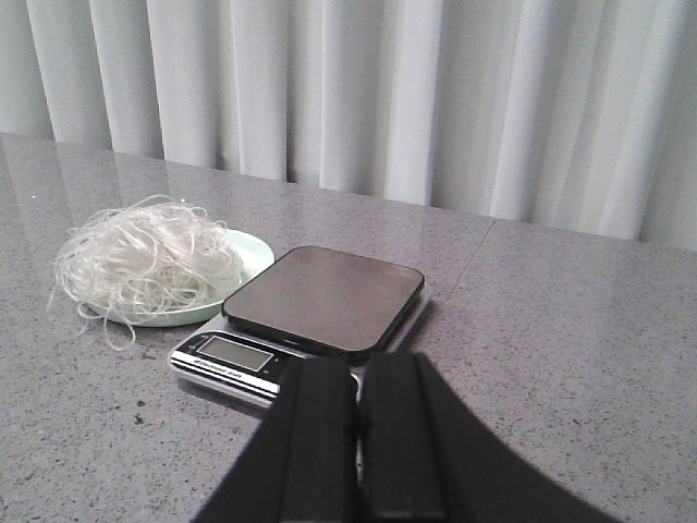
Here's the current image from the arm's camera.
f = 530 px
What is the depth value of the spot at pixel <355, 448> in centimeters? Roughly is fine. Format: JSON
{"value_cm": 8}
What is the depth value of the spot at pixel <435, 128> in centimeters? Roughly is fine. Format: JSON
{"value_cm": 74}
What is the depth value of the spot at pixel <549, 138> in centimeters? Roughly is fine. Format: JSON
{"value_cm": 70}
